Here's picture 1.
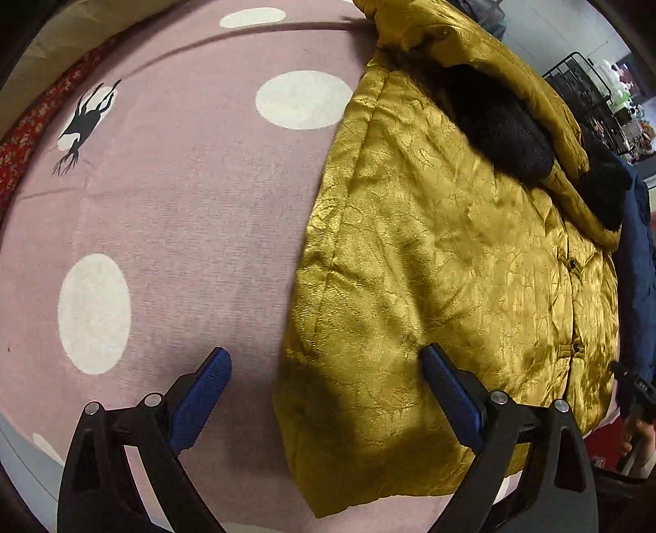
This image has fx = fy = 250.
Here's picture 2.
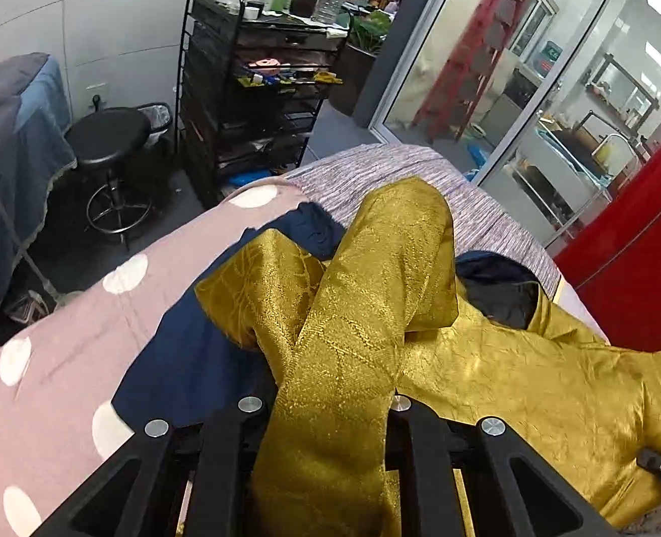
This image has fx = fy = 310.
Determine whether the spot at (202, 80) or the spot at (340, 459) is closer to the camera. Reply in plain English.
The spot at (340, 459), I think.
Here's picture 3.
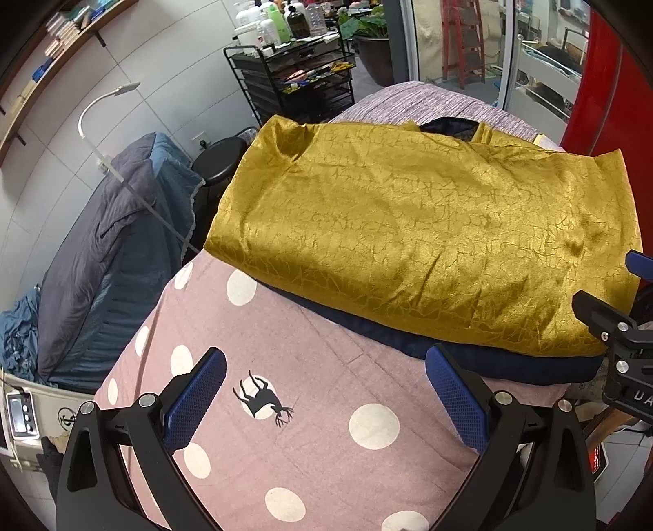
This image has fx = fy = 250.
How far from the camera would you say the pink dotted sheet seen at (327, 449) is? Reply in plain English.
Estimated at 26.8 centimeters.
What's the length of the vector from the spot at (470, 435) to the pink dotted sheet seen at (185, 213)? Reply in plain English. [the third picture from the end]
roughly 15.4 centimeters
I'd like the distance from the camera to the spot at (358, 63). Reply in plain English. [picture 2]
169.4 centimeters from the camera.
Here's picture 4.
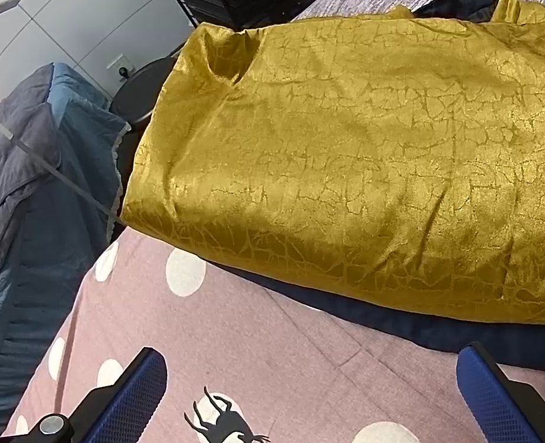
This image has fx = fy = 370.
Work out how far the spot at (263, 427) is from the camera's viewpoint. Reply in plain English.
I'd say 30.7 centimeters.
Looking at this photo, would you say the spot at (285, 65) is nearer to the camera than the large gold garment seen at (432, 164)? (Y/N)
N
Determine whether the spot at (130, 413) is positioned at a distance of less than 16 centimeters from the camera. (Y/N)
Y
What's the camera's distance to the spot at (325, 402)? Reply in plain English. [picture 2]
Around 7.7 centimeters.
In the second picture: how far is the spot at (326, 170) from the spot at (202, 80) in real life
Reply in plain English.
It comes to 60.4 centimeters.
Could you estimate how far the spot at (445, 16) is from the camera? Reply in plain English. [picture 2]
I'd say 115.7 centimeters.
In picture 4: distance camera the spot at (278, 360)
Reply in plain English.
The depth is 33.0 centimeters.
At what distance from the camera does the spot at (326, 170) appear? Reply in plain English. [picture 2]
The depth is 41.5 centimeters.
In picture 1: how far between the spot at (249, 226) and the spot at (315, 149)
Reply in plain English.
approx 5.7 centimeters
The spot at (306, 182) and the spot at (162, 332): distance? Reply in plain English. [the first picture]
Straight line: 10.4 centimeters.
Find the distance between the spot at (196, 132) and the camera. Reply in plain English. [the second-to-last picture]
About 104.5 centimeters from the camera.
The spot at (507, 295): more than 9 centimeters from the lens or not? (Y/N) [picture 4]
Y
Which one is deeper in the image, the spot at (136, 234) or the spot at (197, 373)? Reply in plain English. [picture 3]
The spot at (136, 234) is further away.
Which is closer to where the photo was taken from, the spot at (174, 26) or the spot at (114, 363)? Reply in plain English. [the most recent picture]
That would be the spot at (114, 363).
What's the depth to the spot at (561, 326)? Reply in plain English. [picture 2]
Its depth is about 24.6 centimeters.
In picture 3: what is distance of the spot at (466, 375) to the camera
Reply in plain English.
7.4 centimeters.
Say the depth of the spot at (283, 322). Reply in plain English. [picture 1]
That's 10.9 centimeters.
